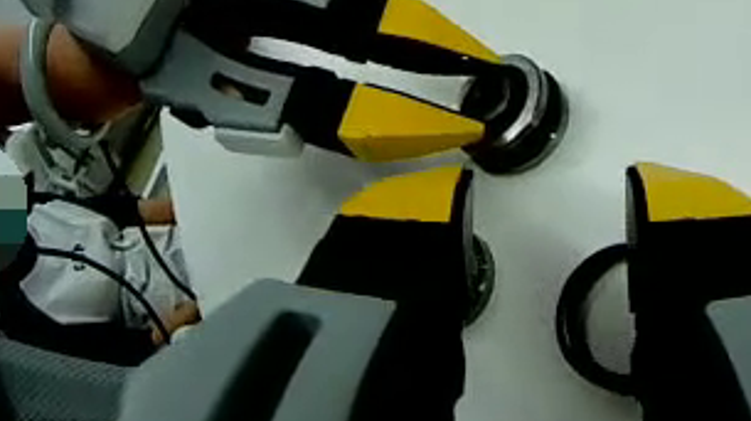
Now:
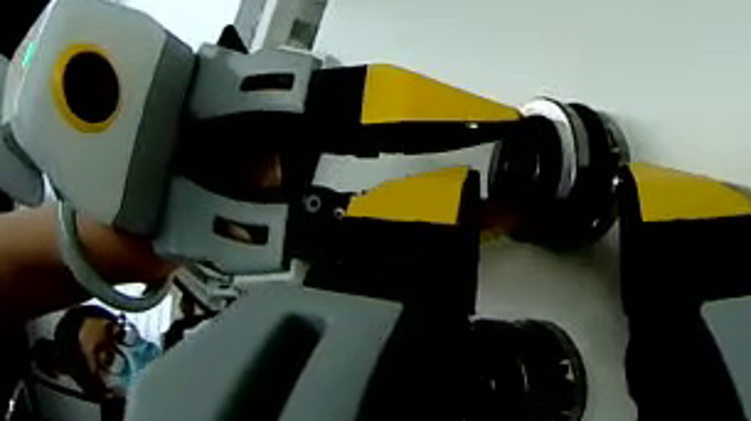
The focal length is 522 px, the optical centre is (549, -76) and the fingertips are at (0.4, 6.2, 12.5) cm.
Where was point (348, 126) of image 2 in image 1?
[363, 31]
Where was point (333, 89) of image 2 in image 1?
out of view
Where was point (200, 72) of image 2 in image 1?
out of view
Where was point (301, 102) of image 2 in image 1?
[325, 0]
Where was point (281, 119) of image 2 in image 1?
[300, 8]
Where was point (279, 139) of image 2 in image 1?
[290, 25]
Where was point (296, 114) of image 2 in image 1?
[317, 8]
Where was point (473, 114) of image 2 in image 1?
[467, 49]
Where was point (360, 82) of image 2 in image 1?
[383, 0]
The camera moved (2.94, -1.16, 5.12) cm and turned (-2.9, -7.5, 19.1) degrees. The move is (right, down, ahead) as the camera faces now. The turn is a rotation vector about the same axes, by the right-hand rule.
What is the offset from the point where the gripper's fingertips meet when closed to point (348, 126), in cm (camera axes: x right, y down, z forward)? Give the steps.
In image 1: (363, 31)
Lens distortion: too large to triangulate
Estimated depth ≈ 13.5 cm
Right of the camera ≈ -5.8 cm
Down from the camera ≈ 5.8 cm
From the fingertips = (right, down, depth) − fingertips = (-5.8, 5.8, 13.5) − (0.4, 6.2, 12.5) = (-6.2, -0.4, 1.0) cm
If I closed now, would that point be between the fingertips? no
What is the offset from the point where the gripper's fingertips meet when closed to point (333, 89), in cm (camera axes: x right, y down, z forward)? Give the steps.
In image 1: out of view, so can't triangulate
Estimated depth ≈ 14.2 cm
Right of the camera ≈ -6.5 cm
Down from the camera ≈ 5.0 cm
From the fingertips = (right, down, depth) − fingertips = (-6.5, 5.0, 14.2) − (0.4, 6.2, 12.5) = (-6.9, -1.2, 1.7) cm
If I closed now, would that point be between the fingertips? no
